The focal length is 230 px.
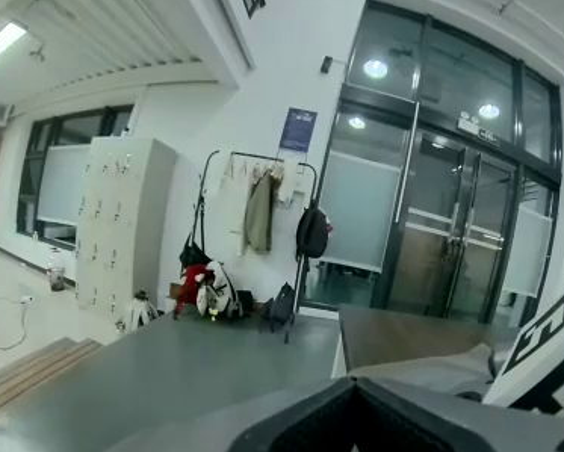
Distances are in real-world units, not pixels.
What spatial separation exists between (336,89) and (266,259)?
6.173 feet

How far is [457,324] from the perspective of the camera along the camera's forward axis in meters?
0.499

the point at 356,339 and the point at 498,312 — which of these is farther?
the point at 498,312

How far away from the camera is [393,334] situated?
0.413m

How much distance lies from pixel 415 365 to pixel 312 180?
2.060 metres

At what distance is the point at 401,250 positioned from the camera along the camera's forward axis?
2335 mm

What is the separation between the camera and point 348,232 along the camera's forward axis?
2496 millimetres

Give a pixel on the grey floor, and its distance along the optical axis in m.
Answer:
(164, 351), 1.387 m

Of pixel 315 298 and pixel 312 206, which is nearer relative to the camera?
pixel 312 206

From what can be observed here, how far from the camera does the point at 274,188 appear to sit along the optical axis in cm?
204.6

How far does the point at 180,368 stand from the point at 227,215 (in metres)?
1.355

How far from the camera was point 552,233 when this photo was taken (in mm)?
1813

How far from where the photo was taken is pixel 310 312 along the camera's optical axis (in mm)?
2471

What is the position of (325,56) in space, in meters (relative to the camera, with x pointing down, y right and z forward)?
(-1.819, 0.357, 2.207)

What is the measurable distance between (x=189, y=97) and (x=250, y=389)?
2870mm

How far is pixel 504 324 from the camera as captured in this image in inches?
79.96

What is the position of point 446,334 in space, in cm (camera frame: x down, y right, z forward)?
(26.2, 39.1, 41.6)

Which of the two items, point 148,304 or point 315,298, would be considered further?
point 315,298
